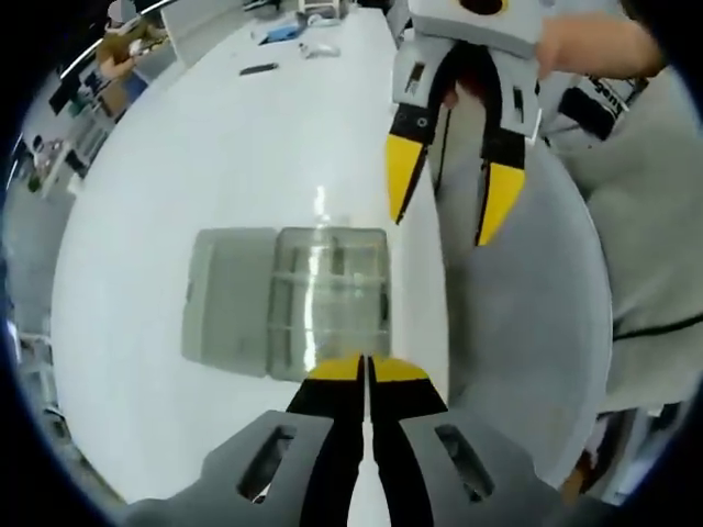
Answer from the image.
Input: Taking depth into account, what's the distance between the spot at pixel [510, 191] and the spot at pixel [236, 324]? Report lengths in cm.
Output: The straight-line distance between the spot at pixel [510, 191] and the spot at pixel [236, 324] is 27.9 cm.
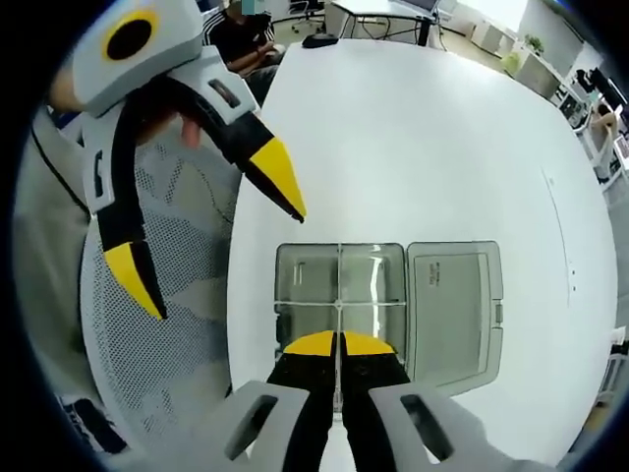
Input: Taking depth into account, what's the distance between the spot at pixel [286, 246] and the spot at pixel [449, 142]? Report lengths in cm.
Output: The straight-line distance between the spot at pixel [286, 246] and the spot at pixel [449, 142] is 29.1 cm.
